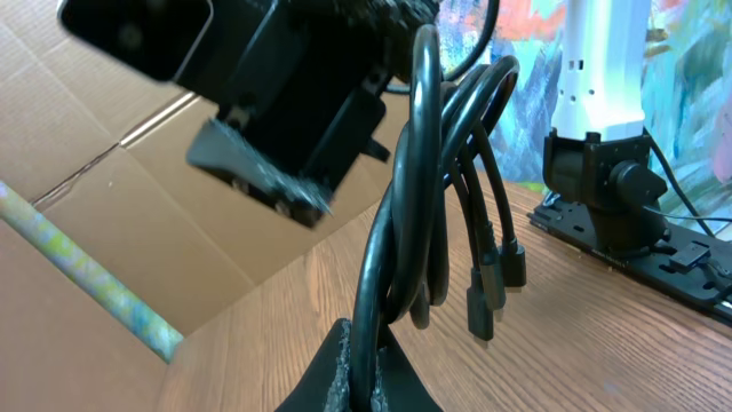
### Measure the surface at [96, 275] to the surface at [332, 140], straight line. Report lengths in centimetres.
87.0 centimetres

### Measure the surface at [146, 88] to the surface at [605, 388], straight line. Report lengths in centimetres.
85.8 centimetres

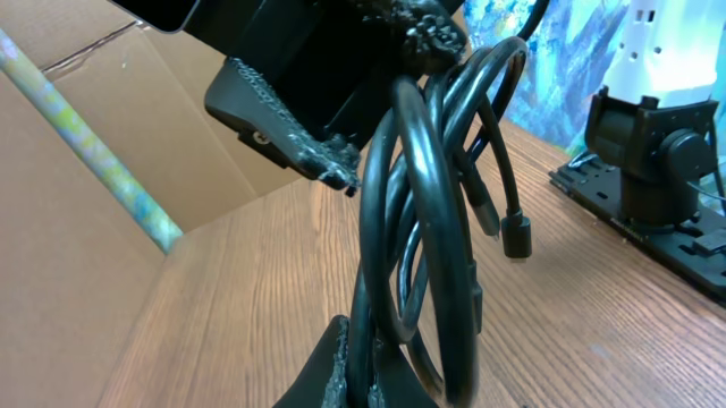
### Measure the surface at [313, 319] to the surface at [23, 143], straight line. Report lengths in centimetres.
58.8 centimetres

### Measure the surface at [57, 169] to the surface at [185, 128], straight line. Report lengths in centimetres.
24.0 centimetres

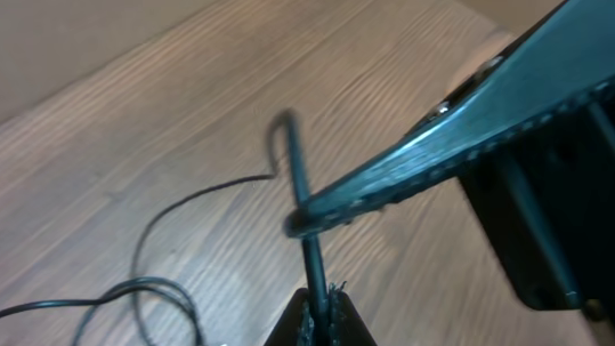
### Measure the surface at [66, 200] to the surface at [366, 6], straight line. Report lengths in centimetres.
55.8 centimetres

### Measure the surface at [240, 145] to the surface at [62, 141], straight line. Report lengths in centimetres.
20.2 centimetres

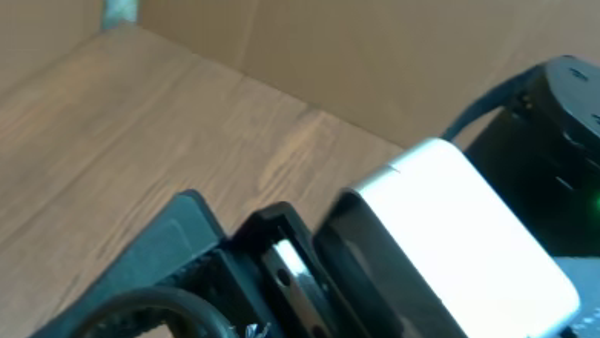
### Measure the surface at [160, 51] to the surface at [293, 312], straight line. Report lengths in centimetres.
79.9 centimetres

### Measure the surface at [19, 297] to the surface at [117, 66], straight line. Report lengths in centimetres.
43.8 centimetres

